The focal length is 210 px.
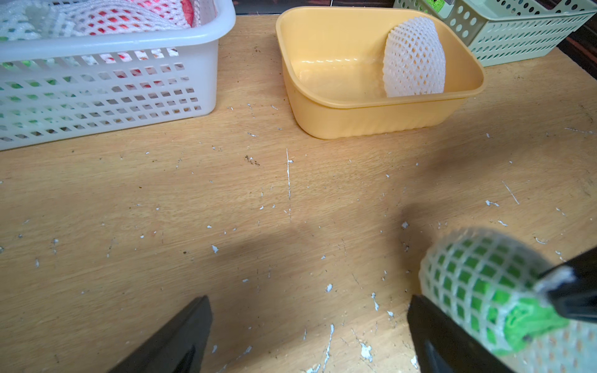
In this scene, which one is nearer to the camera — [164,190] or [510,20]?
[164,190]

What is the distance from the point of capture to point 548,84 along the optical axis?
386mm

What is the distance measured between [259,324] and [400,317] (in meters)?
0.12

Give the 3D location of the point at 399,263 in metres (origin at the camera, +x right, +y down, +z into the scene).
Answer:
(0.091, 0.068, 0.204)

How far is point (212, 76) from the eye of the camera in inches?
7.83

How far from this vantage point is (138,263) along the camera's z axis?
17.3 centimetres

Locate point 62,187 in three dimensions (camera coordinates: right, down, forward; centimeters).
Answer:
(-22.2, -0.1, 19.0)

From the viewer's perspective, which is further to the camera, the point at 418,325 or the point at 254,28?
the point at 254,28

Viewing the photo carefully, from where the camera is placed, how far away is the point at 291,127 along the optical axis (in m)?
0.26

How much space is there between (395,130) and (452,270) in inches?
6.93

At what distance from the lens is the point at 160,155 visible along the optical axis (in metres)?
0.22

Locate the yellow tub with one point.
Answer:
[381,103]

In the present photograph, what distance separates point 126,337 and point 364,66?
39.4cm

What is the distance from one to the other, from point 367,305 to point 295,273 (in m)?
0.07

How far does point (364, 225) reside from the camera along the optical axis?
0.706ft

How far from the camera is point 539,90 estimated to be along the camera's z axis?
0.37 meters

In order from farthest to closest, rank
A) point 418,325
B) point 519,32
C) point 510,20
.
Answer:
point 519,32, point 510,20, point 418,325

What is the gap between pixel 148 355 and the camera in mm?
62
